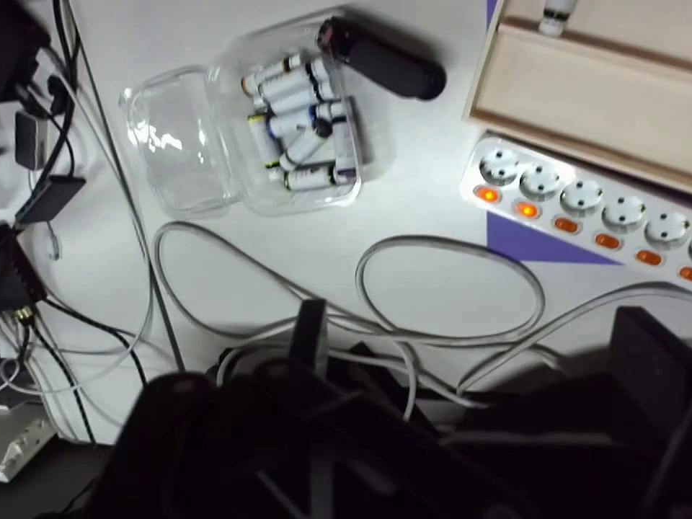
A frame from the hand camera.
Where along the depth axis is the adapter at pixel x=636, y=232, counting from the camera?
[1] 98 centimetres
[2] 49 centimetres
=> [2]
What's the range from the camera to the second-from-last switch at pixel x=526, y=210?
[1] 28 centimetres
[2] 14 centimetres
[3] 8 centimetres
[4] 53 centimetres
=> [4]
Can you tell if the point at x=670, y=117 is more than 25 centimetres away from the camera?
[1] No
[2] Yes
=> [2]
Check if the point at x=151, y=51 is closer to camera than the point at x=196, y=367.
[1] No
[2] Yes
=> [2]
